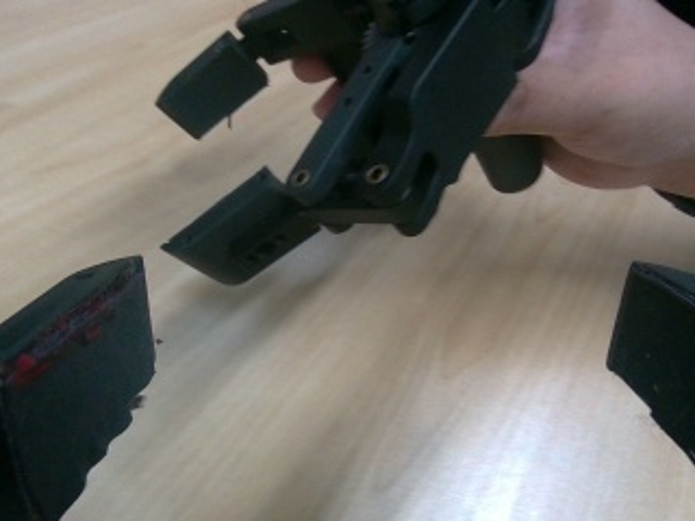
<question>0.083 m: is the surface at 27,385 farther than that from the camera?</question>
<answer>No</answer>
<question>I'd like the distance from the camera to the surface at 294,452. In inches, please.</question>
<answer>7.1 in</answer>
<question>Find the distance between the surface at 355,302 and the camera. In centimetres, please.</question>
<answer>22.7 cm</answer>
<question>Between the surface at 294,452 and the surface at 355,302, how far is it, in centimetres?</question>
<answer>7.6 cm</answer>
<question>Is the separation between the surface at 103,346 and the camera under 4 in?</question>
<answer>Yes</answer>
